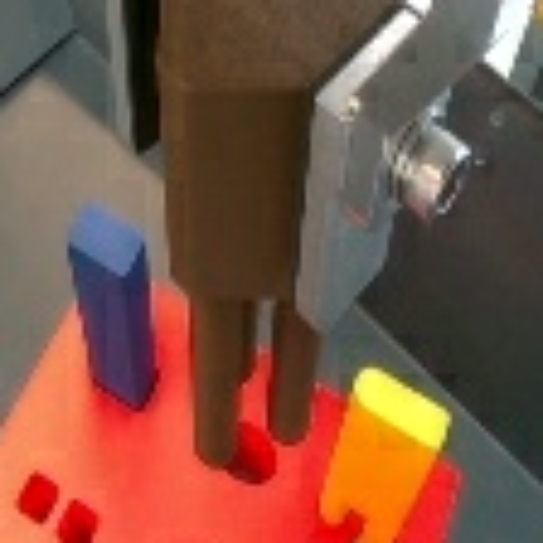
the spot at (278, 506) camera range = 0.400 meters
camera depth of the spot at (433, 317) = 0.480 meters
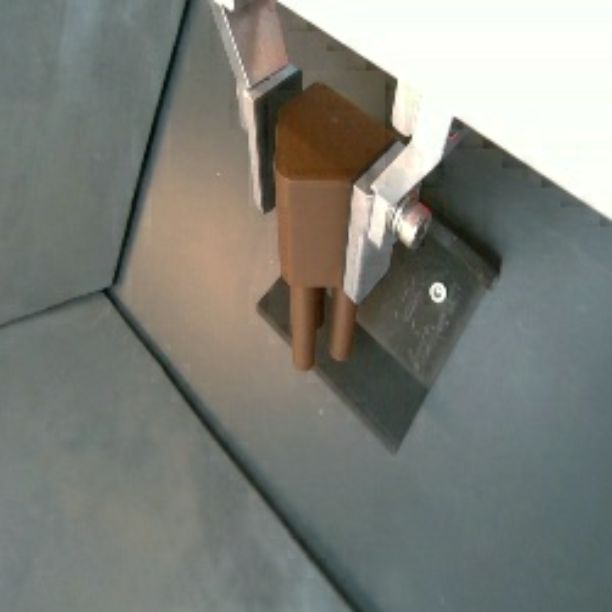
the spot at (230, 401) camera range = 0.344 meters
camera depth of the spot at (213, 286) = 0.337 meters
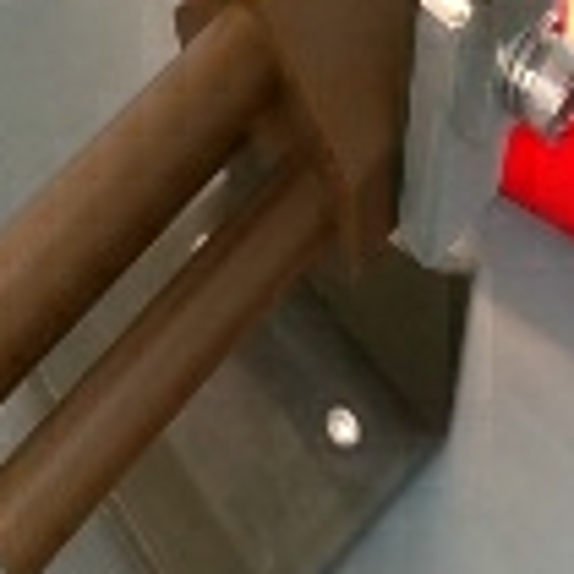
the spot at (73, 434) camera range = 0.116 meters
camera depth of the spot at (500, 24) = 0.108 meters
